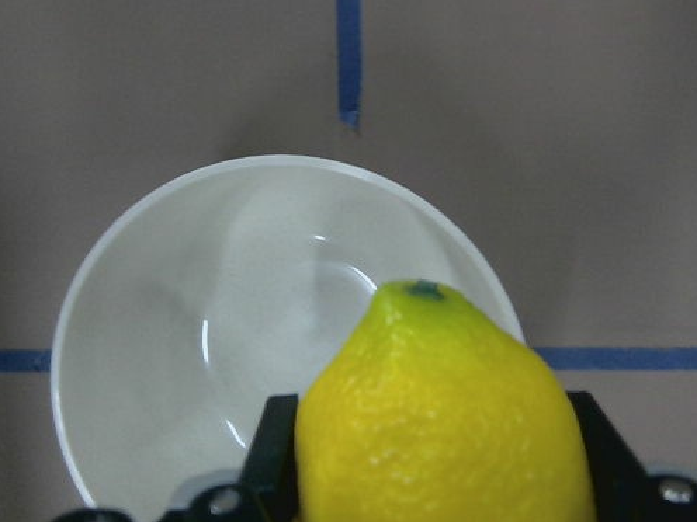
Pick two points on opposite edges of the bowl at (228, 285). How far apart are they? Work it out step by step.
Physical size: about 14.1 cm
Edge pixels: (52, 405), (441, 213)
Size in the image = sqrt((441 - 52)^2 + (405 - 213)^2) = 434 px
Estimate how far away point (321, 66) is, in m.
0.265
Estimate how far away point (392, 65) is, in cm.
26.3
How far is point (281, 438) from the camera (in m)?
0.134
